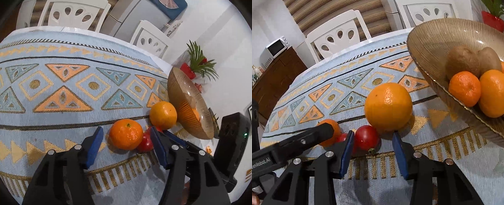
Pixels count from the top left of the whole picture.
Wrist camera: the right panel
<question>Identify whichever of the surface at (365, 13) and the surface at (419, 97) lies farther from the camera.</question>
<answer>surface at (365, 13)</answer>
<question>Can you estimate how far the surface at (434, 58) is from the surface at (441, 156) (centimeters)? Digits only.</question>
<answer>15.0</answer>
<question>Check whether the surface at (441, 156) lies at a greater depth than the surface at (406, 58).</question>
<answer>No</answer>
